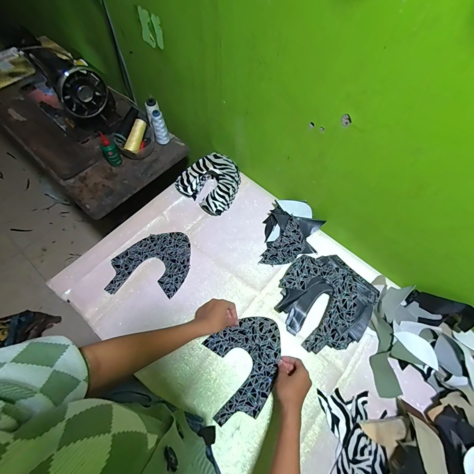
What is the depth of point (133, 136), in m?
0.80
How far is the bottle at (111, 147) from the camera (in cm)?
80.2
